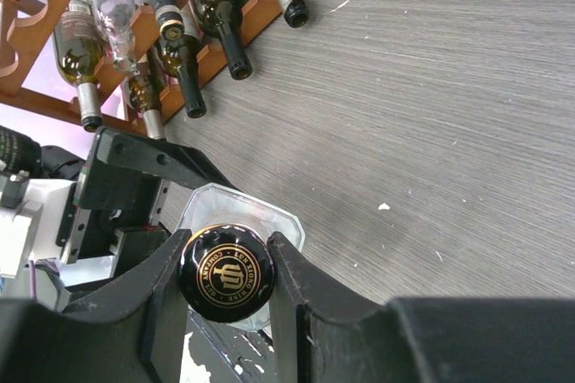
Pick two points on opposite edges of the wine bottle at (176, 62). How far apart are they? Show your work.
Physical size: about 5.4 cm
Edge pixels: (162, 63), (197, 61)
Apparent size = sqrt((197 - 162)^2 + (63 - 61)^2) = 35 px
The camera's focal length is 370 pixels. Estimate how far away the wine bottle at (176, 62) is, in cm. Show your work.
Distance = focal length * physical size / apparent size = 370 * 5.4 / 35 = 57.1 cm
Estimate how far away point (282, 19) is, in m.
0.48
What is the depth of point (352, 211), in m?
0.37
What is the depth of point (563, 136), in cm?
26.4
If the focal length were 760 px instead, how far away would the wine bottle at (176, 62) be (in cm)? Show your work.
Distance = focal length * physical size / apparent size = 760 * 5.4 / 35 = 117.3 cm
